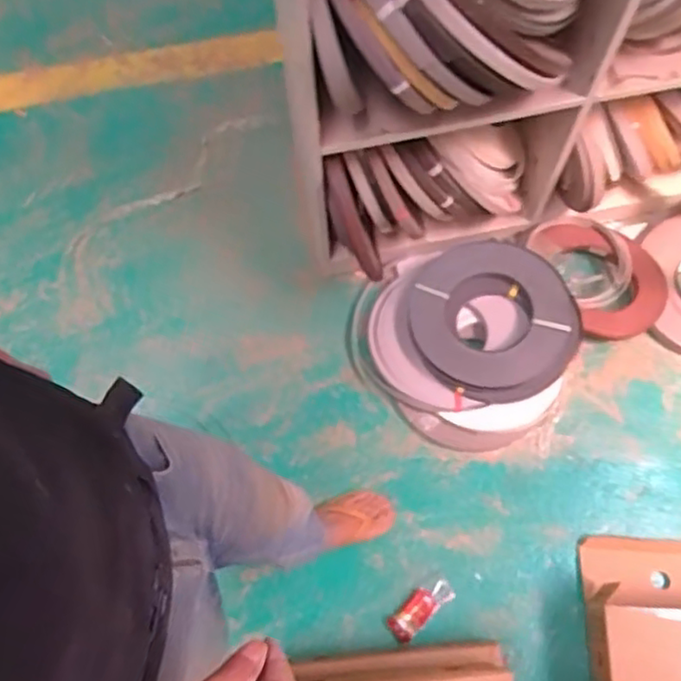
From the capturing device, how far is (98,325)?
1663 millimetres

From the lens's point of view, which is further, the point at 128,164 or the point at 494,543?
the point at 128,164

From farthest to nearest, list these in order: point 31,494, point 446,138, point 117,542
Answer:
point 446,138
point 117,542
point 31,494

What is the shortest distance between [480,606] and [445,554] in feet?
0.39

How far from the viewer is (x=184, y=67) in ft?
6.36

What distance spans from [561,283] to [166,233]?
100.0 cm

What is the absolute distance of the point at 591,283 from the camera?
1.61m

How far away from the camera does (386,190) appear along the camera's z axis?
1.44 m

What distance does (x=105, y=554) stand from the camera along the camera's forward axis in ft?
1.35

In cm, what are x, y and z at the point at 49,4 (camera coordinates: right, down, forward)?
(-87.9, -101.5, 204.7)

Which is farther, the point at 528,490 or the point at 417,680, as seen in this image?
the point at 528,490

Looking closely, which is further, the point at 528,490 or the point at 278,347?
the point at 278,347

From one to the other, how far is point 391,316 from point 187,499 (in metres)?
0.97

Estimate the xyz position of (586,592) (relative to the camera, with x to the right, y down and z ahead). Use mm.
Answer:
(498, 510, 1389)

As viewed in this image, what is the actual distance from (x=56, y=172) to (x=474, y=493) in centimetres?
138.7

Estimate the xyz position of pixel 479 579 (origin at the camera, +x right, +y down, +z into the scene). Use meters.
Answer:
(0.285, 0.491, 1.408)

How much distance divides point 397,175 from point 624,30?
0.49 m

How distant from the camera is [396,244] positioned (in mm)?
1600

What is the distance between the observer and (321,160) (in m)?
1.27

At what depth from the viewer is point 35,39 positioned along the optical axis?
2017 millimetres

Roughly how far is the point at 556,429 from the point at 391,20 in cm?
93.4

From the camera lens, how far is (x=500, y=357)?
1481 mm

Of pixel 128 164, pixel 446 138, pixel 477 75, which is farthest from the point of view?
pixel 128 164
